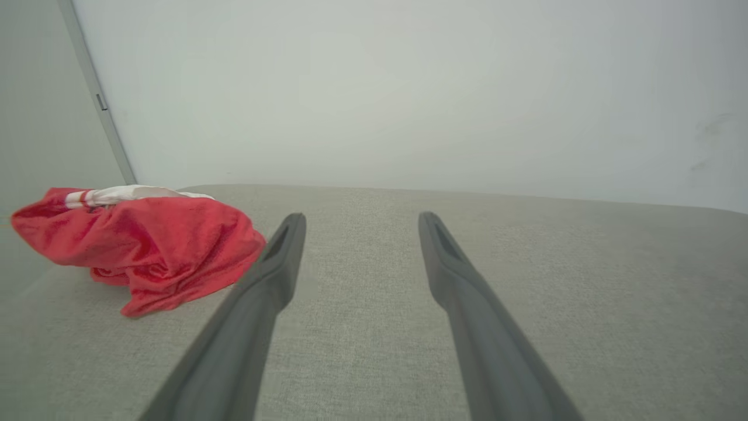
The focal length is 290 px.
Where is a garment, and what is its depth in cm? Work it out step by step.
Location: (170, 243)
Edge pixels: (136, 185), (141, 315)
Apparent size = √((141 - 136)² + (315 - 185)²) = 130 px
Physical size ≈ 11.9 cm
Depth = focal length · physical size / apparent size = 290 · 11.9 / 130 = 26.5 cm
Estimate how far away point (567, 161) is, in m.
0.651
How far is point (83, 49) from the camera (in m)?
0.574
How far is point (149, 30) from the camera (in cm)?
56.8
